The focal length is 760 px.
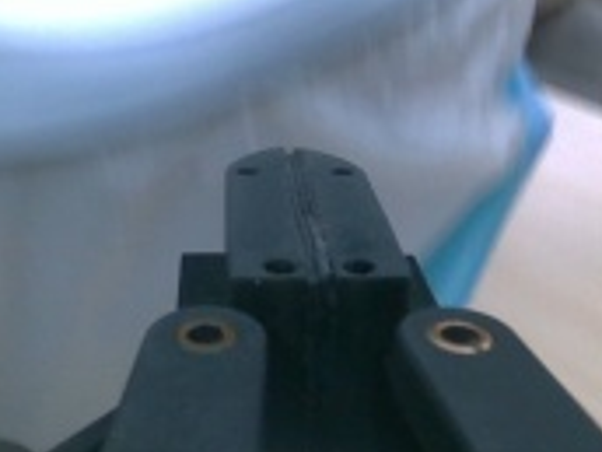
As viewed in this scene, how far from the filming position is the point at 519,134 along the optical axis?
0.212 m

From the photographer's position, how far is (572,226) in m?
0.487

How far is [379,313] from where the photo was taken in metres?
0.082

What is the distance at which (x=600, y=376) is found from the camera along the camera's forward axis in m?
0.396

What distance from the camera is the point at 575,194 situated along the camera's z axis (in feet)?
1.681

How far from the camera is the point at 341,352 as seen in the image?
0.082m

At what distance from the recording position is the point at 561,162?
1.774 feet

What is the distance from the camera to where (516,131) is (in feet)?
0.691
